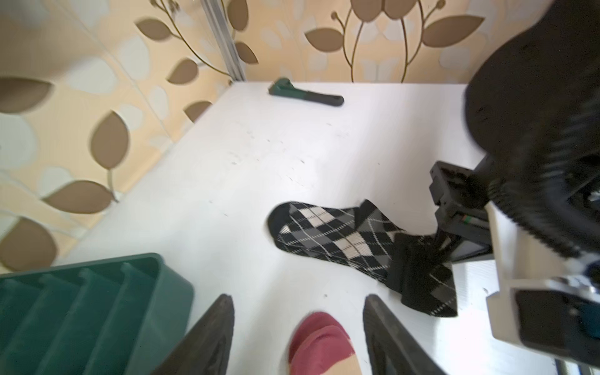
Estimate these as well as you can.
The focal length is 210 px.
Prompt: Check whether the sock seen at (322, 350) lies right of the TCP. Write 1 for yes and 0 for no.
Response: 1

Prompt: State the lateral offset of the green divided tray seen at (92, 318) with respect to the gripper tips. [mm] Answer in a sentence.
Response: The lateral offset of the green divided tray seen at (92, 318) from the gripper fingertips is 258 mm to the left.

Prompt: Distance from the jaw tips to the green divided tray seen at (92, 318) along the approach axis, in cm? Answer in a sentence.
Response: Moving straight along its axis, the tool tip reaches the level of the green divided tray seen at (92, 318) after 10.8 cm.

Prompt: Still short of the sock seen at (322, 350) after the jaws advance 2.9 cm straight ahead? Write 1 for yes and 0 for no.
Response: 1

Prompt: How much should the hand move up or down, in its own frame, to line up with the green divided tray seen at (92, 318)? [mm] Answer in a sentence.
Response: The gripper's vertical error to the green divided tray seen at (92, 318), expressed in its own frame, is 167 mm down.

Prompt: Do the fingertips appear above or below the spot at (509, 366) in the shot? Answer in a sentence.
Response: In the shot, the fingertips are above the spot at (509, 366).

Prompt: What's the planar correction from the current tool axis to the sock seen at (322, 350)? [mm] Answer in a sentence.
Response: The sideways and vertical offset from the gripper's axis to the sock seen at (322, 350) is 25 mm to the right and 151 mm down.

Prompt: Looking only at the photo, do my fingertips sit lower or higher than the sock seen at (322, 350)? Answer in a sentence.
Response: The fingertips are higher in the photo.

